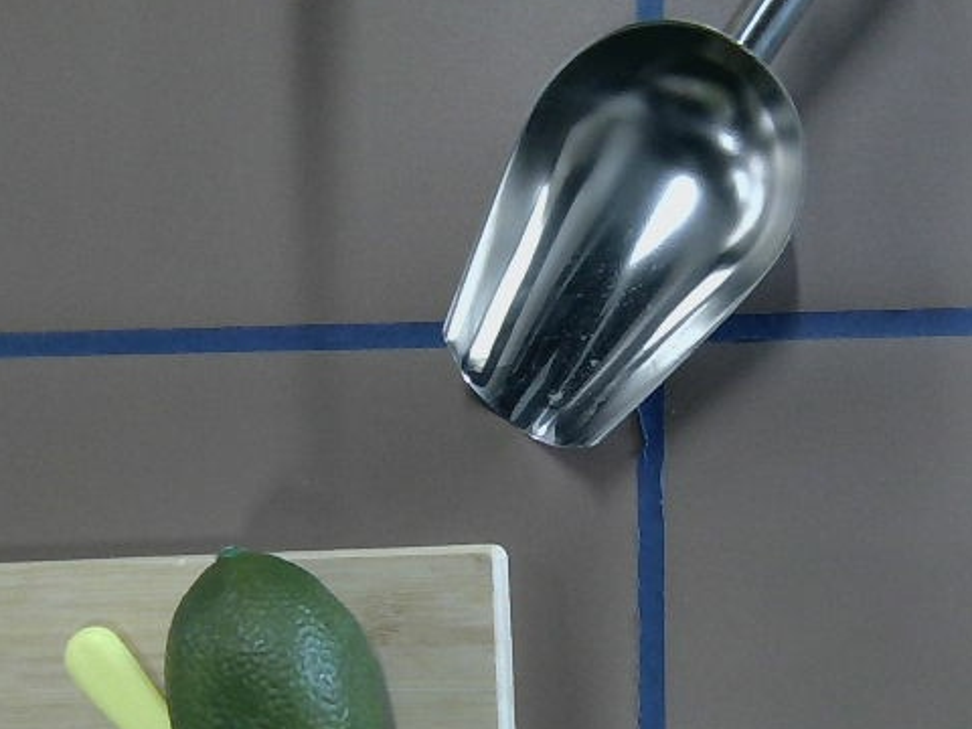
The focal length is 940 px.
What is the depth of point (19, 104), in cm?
37.9
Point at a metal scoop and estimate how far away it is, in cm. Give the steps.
Position in the image: (644, 205)
Edges: (550, 444), (716, 31)
Apparent span = √((716 - 550)² + (444 - 31)²) = 445 px
True span ≈ 14.9 cm
Depth = focal length × true span / apparent span = 940 × 14.9 / 445 = 31.5 cm
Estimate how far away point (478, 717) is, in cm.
34.0
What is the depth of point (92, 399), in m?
0.373
